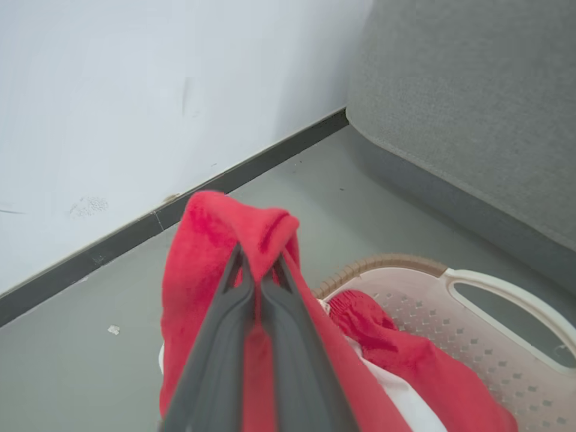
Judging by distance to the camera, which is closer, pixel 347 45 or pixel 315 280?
pixel 315 280

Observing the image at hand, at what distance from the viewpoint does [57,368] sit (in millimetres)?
317

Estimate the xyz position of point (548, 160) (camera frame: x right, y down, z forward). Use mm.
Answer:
(231, -50, 270)

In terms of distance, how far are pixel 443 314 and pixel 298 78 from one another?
0.38m

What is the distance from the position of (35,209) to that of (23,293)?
0.13 m

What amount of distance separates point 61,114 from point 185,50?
0.491 ft

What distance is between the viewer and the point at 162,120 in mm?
348

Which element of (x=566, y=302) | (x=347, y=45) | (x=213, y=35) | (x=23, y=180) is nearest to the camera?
(x=23, y=180)

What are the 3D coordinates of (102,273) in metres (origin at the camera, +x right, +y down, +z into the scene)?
(-0.267, 0.084, 0.400)

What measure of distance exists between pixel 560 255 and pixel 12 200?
0.58 m

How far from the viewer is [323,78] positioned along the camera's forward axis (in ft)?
1.64

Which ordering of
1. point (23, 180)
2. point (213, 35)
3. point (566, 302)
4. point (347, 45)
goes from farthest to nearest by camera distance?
1. point (347, 45)
2. point (566, 302)
3. point (213, 35)
4. point (23, 180)

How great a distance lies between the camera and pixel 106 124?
0.31 meters

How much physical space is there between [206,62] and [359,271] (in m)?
0.30

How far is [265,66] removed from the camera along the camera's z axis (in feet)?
1.33

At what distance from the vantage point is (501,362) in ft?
0.78

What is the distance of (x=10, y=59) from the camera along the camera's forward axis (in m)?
0.22

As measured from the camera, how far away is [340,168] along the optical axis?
0.55m

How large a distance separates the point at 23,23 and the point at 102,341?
342 mm

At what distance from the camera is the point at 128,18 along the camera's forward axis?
0.858 feet

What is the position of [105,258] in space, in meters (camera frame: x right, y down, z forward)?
(-0.265, 0.062, 0.403)

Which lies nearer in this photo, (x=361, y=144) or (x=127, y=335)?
(x=127, y=335)
